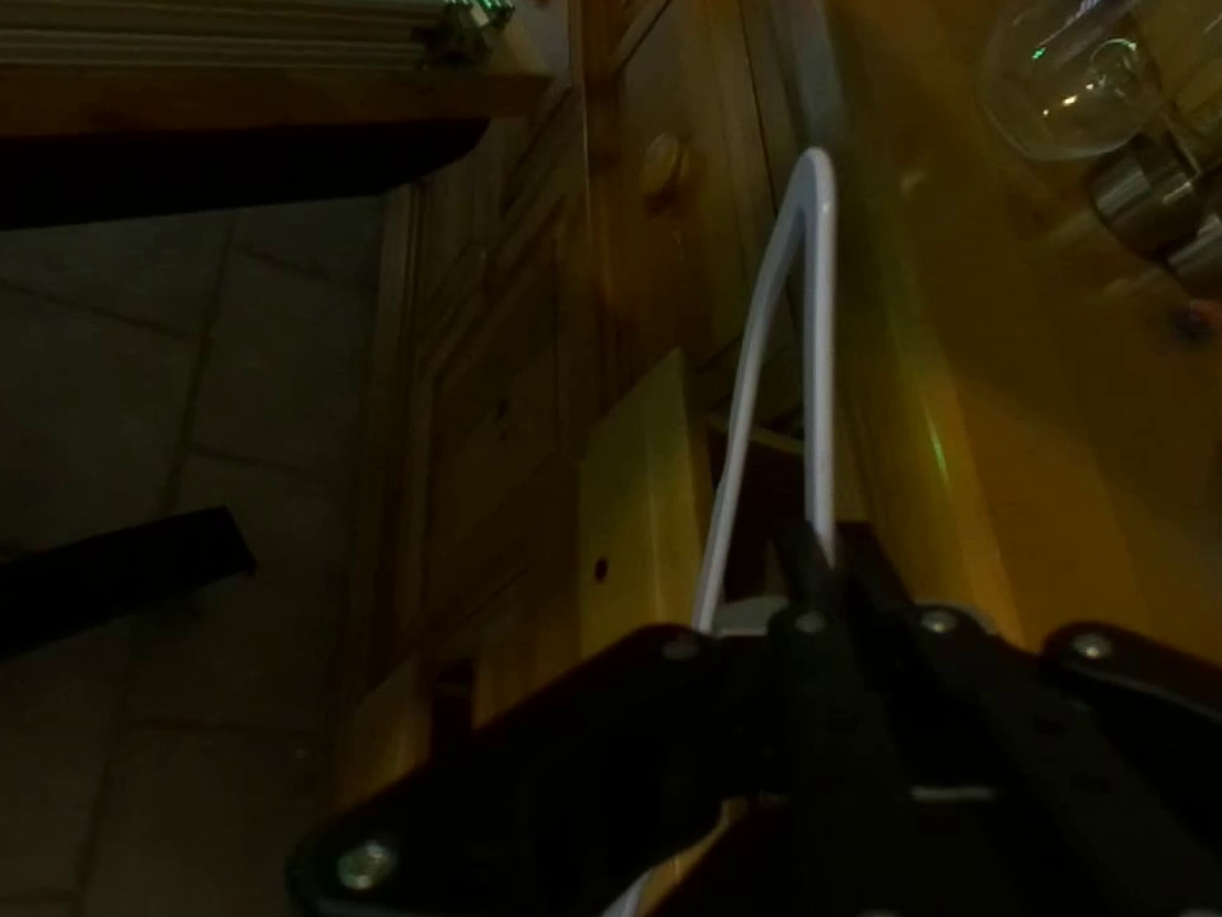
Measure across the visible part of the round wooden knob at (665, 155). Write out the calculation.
Real size ≈ 4.6 cm
Edge pixels: (660, 199), (668, 132)
Size in pixels = √((668 - 660)² + (199 - 132)²) = 67 px
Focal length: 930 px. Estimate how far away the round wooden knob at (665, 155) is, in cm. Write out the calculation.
Depth = focal length · real size / size in pixels = 930 · 4.6 / 67 = 63.9 cm
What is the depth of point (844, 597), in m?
0.145
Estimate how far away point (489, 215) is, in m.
1.006
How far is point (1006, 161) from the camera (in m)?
0.467
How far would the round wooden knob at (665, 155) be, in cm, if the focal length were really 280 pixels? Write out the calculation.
Depth = focal length · real size / size in pixels = 280 · 4.6 / 67 = 19.2 cm
